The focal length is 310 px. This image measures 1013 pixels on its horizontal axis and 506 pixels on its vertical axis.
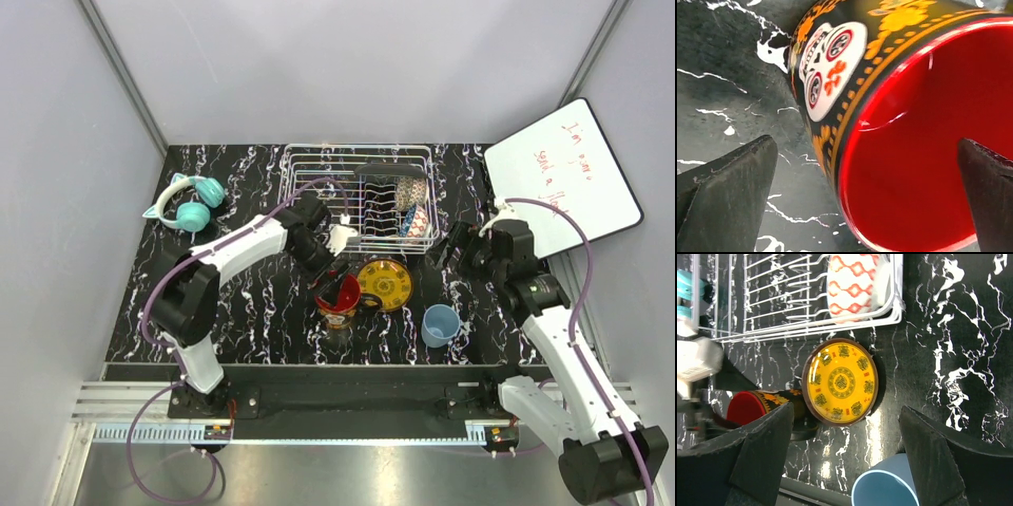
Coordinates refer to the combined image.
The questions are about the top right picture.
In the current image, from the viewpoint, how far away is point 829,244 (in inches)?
11.08

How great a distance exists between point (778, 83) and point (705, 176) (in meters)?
0.108

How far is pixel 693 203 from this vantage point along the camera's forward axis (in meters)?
0.084

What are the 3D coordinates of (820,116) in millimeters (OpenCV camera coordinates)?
(-9, -4, 115)

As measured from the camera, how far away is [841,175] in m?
0.101

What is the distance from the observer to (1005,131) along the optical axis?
0.152 m

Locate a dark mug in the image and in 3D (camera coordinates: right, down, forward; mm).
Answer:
(879, 61), at (11, -20, 95)

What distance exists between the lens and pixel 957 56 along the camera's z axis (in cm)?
17.1

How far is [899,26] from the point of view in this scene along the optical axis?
101mm

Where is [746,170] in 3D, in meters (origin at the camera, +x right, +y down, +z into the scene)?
(-0.035, 0.016, 0.117)

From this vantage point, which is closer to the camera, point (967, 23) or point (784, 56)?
point (967, 23)

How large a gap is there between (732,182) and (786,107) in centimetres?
10.5

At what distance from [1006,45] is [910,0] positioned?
0.047m

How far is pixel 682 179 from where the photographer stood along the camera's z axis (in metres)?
0.095

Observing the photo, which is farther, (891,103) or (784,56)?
(891,103)

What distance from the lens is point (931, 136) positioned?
189mm

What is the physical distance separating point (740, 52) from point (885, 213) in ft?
0.390

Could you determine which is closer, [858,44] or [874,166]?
[858,44]
